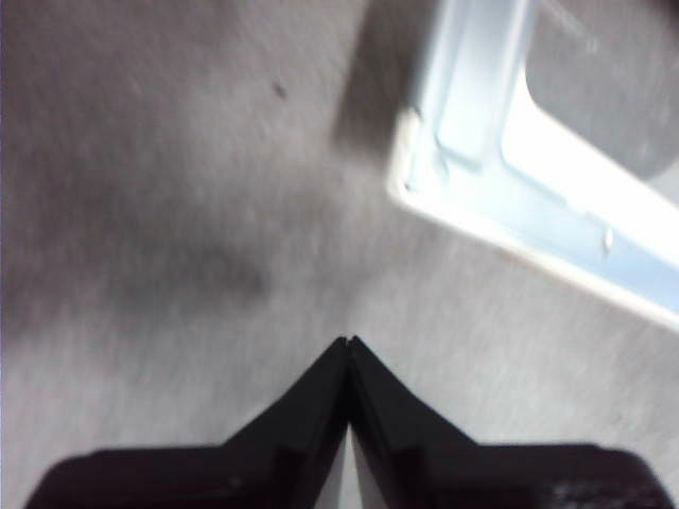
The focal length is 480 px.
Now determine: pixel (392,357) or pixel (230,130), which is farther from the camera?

pixel (392,357)

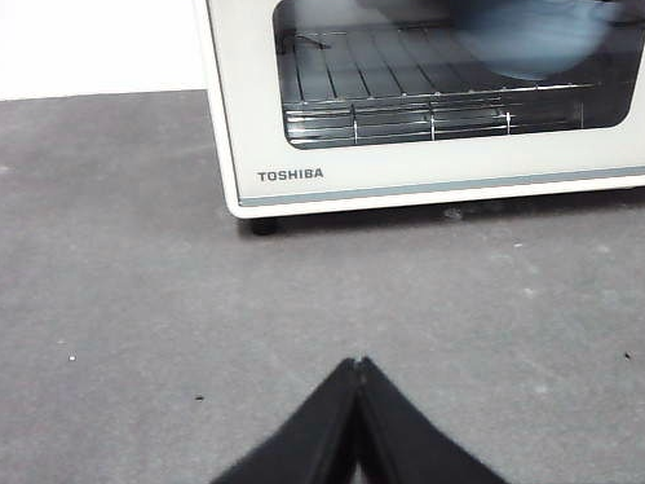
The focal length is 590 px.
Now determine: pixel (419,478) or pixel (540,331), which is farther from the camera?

pixel (540,331)

